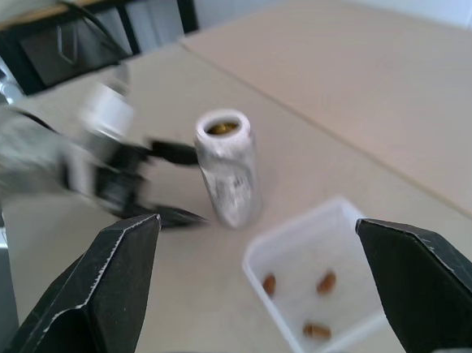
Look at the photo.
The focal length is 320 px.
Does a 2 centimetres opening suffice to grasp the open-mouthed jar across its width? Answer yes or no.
no
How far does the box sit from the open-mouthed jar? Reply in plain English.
About 12.1 centimetres apart.
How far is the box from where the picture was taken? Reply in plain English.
The depth is 27.6 centimetres.
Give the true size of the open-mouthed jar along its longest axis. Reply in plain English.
Approximately 11.5 centimetres.
